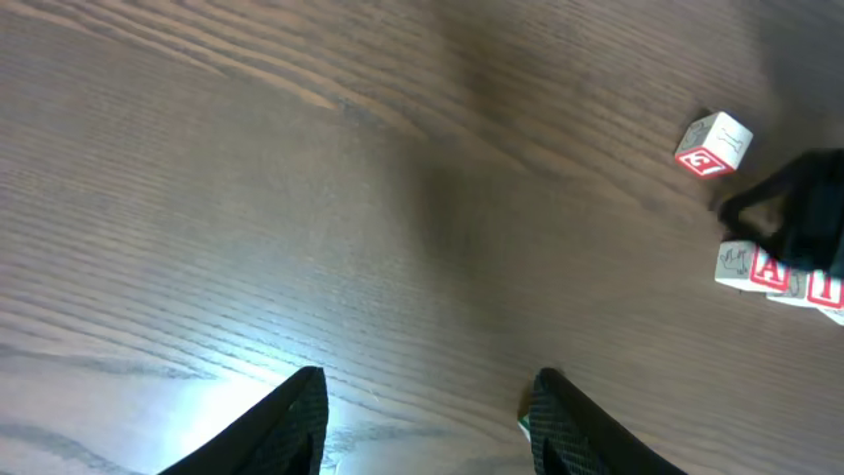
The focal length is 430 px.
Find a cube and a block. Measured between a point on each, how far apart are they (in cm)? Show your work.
Cube: pixel (813, 290), depth ≈ 28.8 cm
Block: pixel (716, 139), depth ≈ 28.6 cm
Offset across the image ≈ 12.3 cm
Depth offset = 28.8 - 28.6 = 0.2 cm
Total distance = sqrt(offset across the image^2 + depth offset^2) = sqrt(12.3^2 + 0.2^2) = 12.3 cm
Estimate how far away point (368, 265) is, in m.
0.27
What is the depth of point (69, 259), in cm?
24.7
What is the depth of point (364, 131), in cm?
27.9
